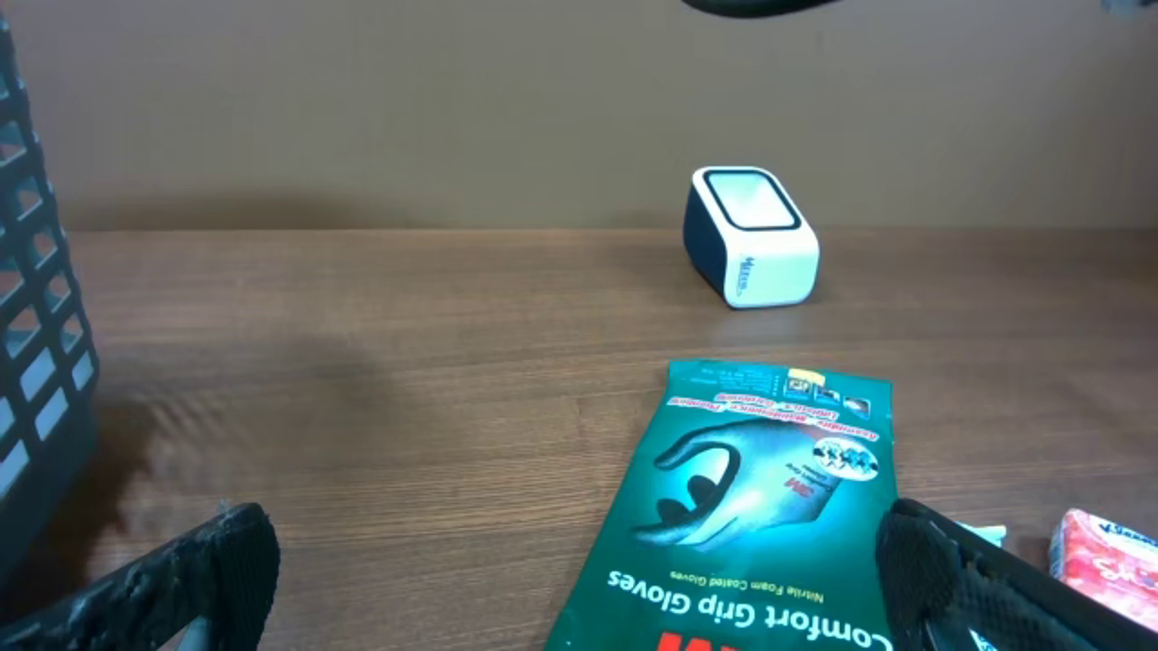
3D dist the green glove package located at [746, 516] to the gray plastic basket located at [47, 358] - 32.9 cm
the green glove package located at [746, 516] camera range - 27.8 cm
